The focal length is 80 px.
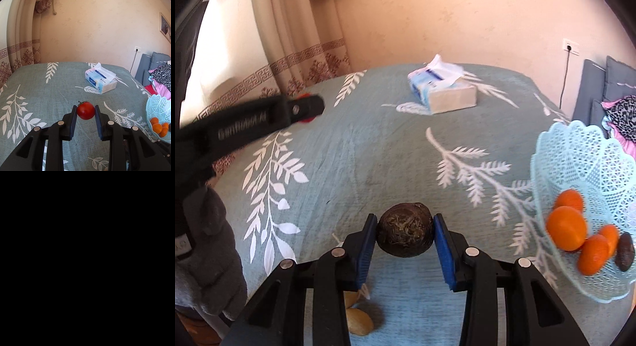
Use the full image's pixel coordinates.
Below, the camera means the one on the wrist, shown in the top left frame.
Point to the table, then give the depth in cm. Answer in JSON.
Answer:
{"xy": [40, 89], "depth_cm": 29.0}

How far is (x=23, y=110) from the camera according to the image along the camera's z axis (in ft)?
0.651

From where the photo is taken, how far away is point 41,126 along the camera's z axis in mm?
178

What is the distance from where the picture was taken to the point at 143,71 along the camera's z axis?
1247mm

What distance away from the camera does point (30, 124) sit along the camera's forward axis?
17.2 cm

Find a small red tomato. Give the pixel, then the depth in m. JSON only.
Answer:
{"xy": [85, 110], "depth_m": 0.108}

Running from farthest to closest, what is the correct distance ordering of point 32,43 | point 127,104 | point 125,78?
point 32,43 → point 125,78 → point 127,104

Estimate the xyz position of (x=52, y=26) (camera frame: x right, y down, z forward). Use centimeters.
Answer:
(-39.9, -72.3, 73.1)

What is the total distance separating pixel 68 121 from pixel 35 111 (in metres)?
0.195

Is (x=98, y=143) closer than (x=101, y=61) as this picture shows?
Yes

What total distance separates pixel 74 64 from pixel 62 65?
0.069 meters

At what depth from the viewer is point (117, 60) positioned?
1.184 meters

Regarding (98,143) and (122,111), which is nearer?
(98,143)

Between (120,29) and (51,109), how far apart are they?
4.197ft

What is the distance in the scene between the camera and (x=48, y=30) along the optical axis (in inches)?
29.61

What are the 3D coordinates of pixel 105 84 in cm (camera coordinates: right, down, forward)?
(7.4, -0.5, 29.9)

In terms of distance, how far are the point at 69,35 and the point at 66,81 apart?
31.14 inches

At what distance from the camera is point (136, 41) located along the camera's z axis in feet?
3.387

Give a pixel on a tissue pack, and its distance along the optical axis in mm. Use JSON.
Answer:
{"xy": [100, 81], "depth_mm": 310}

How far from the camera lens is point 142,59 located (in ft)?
4.010
